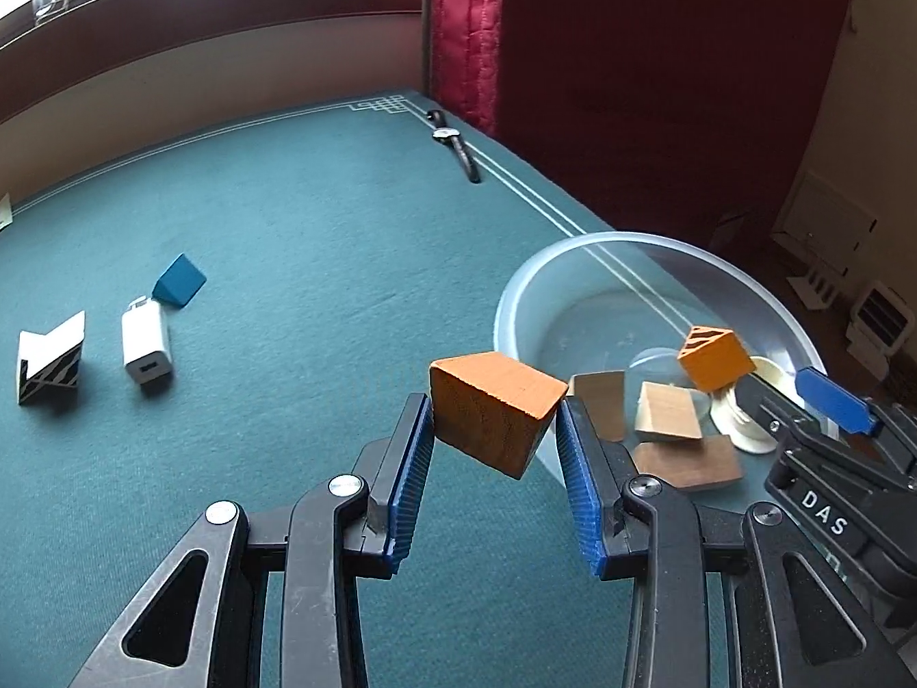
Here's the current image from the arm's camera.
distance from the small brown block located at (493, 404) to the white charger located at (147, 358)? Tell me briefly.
About 210 mm.
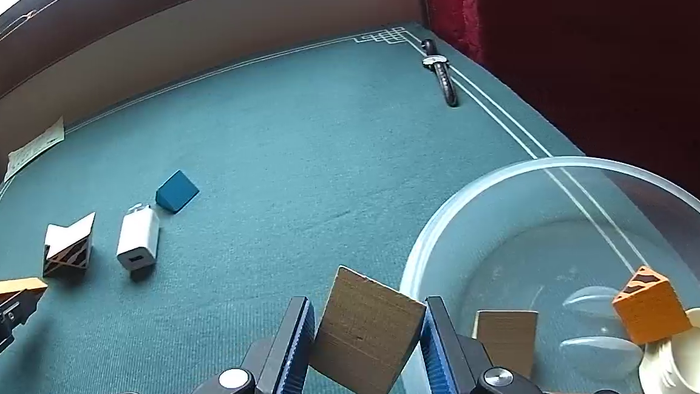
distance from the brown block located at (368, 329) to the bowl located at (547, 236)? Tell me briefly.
About 165 mm.
